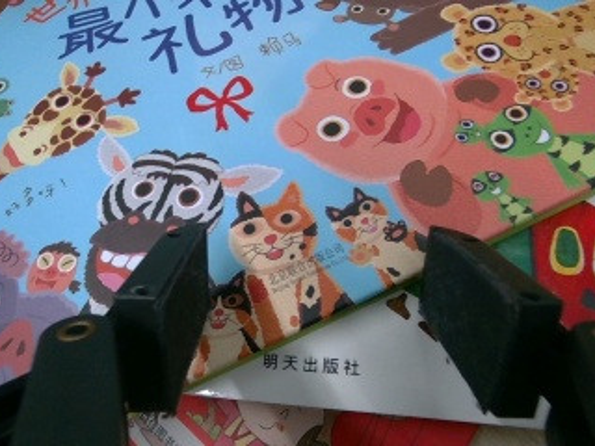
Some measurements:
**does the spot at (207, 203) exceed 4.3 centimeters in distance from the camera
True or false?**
true

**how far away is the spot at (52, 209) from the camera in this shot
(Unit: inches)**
around 4.5 inches

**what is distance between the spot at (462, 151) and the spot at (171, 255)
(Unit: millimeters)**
around 81 millimeters

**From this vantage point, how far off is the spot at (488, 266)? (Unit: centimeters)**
around 7.3 centimeters

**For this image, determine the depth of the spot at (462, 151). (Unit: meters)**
around 0.111 meters

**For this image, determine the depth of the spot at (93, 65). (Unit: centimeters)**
around 14.8 centimeters

